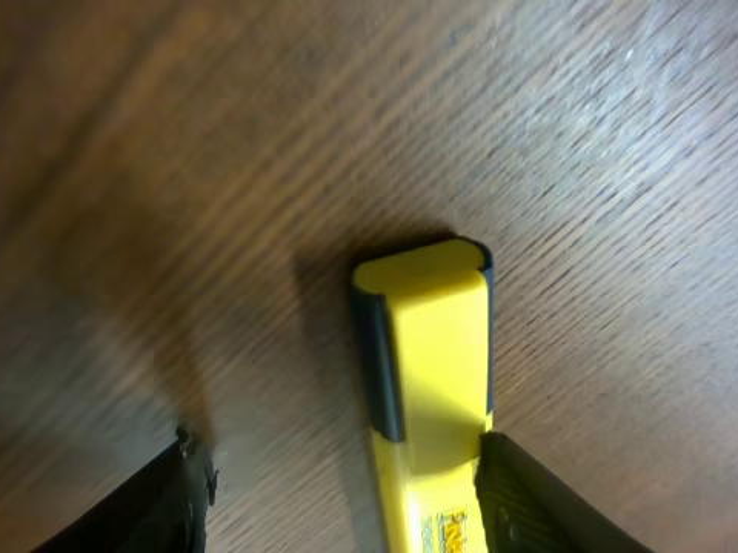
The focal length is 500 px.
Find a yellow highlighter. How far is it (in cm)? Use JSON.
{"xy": [420, 289], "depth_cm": 7.5}
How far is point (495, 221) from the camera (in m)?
0.088
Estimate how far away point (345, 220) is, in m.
0.081
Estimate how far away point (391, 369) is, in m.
0.079
